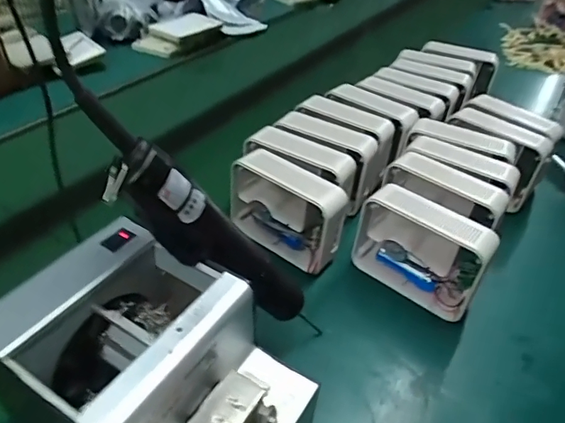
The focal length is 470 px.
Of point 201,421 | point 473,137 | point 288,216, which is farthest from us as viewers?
point 473,137

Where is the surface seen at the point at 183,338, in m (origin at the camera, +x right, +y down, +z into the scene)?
(-0.057, 0.073, 0.271)

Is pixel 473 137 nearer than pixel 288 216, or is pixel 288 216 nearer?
pixel 288 216

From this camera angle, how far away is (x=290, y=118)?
22.28 inches

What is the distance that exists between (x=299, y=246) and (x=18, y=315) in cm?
30.5

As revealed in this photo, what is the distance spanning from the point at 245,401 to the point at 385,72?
535mm

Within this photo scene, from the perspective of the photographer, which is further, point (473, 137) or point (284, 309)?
point (473, 137)

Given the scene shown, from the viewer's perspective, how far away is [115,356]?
0.297 meters

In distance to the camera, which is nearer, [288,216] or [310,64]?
[288,216]

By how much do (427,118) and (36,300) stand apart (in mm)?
479

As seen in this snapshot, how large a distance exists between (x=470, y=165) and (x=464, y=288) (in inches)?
5.34

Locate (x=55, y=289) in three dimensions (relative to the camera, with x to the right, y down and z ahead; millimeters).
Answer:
(-141, 48, 290)

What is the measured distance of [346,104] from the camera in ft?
2.000

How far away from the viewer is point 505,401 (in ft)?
1.327

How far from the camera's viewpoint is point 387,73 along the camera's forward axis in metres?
0.678

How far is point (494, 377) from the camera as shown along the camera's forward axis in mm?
422

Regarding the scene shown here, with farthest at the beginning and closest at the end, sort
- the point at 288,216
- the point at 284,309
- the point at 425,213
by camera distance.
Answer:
the point at 288,216 > the point at 425,213 > the point at 284,309

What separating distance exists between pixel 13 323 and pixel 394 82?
1.834 feet

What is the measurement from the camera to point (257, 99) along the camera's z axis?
3.200 ft

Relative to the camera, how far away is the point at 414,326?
46.5 centimetres

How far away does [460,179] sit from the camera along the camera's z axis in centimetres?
48.4

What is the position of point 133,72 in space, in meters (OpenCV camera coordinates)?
(-0.295, -0.275, 0.921)

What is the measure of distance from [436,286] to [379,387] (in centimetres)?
12.3
